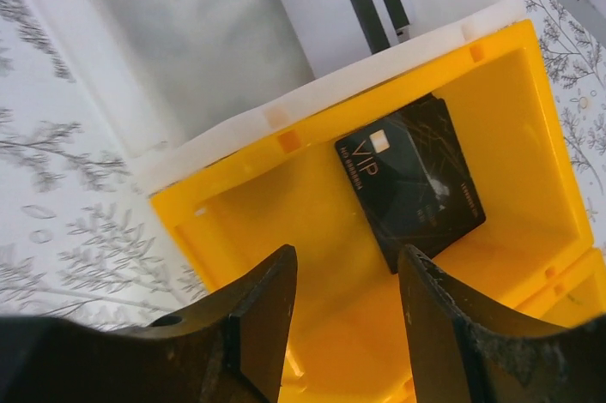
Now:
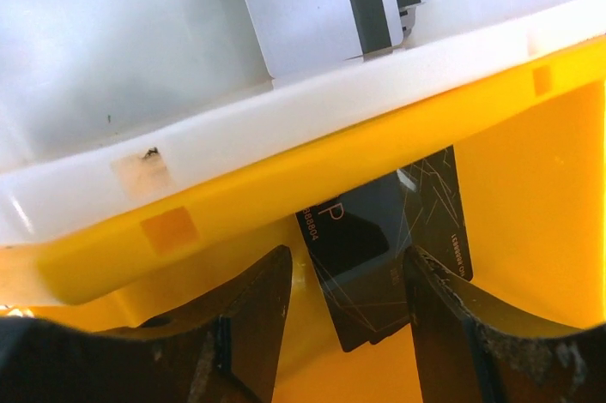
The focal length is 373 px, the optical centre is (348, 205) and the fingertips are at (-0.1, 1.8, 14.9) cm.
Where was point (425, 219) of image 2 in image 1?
[437, 171]
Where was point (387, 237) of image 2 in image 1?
[412, 186]
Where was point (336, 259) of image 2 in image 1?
[377, 203]
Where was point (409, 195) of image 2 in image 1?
[422, 153]
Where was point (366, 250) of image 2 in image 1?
[399, 196]
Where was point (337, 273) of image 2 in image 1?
[380, 213]
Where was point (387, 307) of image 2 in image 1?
[420, 239]
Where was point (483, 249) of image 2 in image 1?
[490, 196]
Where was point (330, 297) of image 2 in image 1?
[377, 232]
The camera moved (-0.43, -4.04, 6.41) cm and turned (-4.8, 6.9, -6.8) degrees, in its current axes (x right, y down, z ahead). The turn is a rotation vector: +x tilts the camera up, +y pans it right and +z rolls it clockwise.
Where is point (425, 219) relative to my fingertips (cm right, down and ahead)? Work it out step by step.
Same point in image 1: (437, 171)
Lens distortion: small
Corrected for the turn = (437, 171) rotated by (4.8, -6.9, 6.8) degrees = (397, 148)
Parallax in y = 148 − 219 = -71 px
Pixels from centre = 148 − 205 = -57 px
Depth = (focal length × move down − pixels from centre × move ahead) / parallax = (373 × (-4.04) − (-57) × 6.41) / (-71) = (-1506.92 − (-365.37)) / (-71) = -1141.55 / (-71) = 16.1 cm
Right of the camera = (x − centre x) × depth / focal length = (425 − 348) × 16.1 / 373 = 3.3 cm
Down from the camera = (y − centre y) × depth / focal length = (219 − 205) × 16.1 / 373 = 0.6 cm
From the fingertips = (right, down, depth) − fingertips = (3.3, 0.6, 16.1) − (-0.1, 1.8, 14.9) = (3.4, -1.2, 1.2) cm
If I closed now, would that point be between the fingertips? no
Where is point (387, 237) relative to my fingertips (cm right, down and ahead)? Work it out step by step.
Same point in image 1: (412, 186)
Lens distortion: small
Corrected for the turn = (412, 186) rotated by (4.8, -6.9, 6.8) degrees = (370, 160)
Parallax in y = 160 − 237 = -77 px
Pixels from centre = 160 − 205 = -45 px
Depth = (focal length × move down − pixels from centre × move ahead) / parallax = (373 × (-4.04) − (-45) × 6.41) / (-77) = (-1506.92 − (-288.45)) / (-77) = -1218.47 / (-77) = 15.8 cm
Right of the camera = (x − centre x) × depth / focal length = (387 − 348) × 15.8 / 373 = 1.7 cm
Down from the camera = (y − centre y) × depth / focal length = (237 − 205) × 15.8 / 373 = 1.4 cm
From the fingertips = (right, down, depth) − fingertips = (1.7, 1.4, 15.8) − (-0.1, 1.8, 14.9) = (1.8, -0.4, 0.9) cm
If I closed now, would that point be between the fingertips? maybe
